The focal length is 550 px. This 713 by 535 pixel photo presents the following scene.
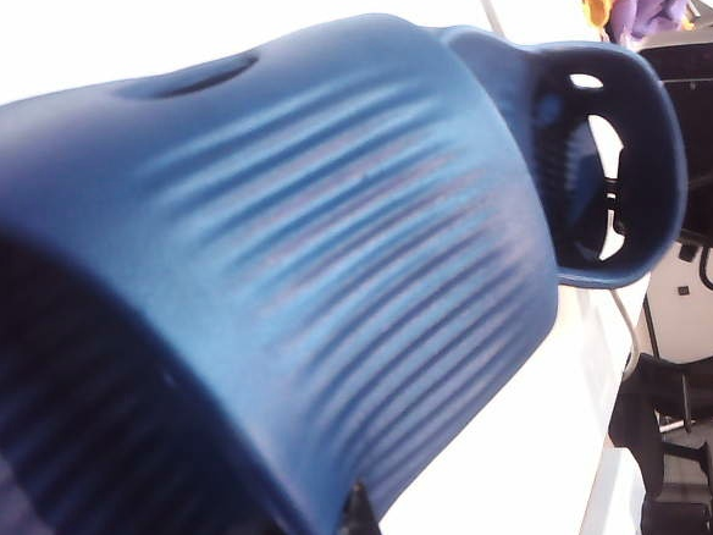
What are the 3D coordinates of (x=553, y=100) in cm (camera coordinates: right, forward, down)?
(9.5, 26.5, -8.0)

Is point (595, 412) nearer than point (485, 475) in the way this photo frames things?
No

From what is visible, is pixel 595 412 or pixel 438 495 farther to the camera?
pixel 595 412

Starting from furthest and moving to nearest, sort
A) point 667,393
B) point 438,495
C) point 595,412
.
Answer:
1. point 667,393
2. point 595,412
3. point 438,495

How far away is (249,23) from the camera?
0.184 m

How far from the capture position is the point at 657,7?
80.8 centimetres

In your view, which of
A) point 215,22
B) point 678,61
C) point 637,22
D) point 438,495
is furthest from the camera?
point 637,22

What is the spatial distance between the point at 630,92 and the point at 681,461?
3.103 metres

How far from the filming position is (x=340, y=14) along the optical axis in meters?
0.230

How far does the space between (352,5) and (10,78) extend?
155 millimetres

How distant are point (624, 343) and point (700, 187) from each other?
0.325 meters

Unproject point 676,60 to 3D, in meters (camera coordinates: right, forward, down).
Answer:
(0.194, 0.333, -0.126)

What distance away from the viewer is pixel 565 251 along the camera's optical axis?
28.5cm

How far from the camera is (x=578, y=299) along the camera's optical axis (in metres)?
0.483

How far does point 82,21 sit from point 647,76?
0.230 meters

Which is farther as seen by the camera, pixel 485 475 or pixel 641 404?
pixel 641 404

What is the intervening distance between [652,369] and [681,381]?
0.467 feet

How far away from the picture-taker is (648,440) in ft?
7.784

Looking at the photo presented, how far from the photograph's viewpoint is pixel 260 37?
0.618 feet

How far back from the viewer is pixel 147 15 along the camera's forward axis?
0.152 meters

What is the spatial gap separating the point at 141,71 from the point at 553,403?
0.341 m

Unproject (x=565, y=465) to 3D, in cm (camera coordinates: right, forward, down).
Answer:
(14.8, 38.6, 14.1)

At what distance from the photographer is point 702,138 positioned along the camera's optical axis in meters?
0.326
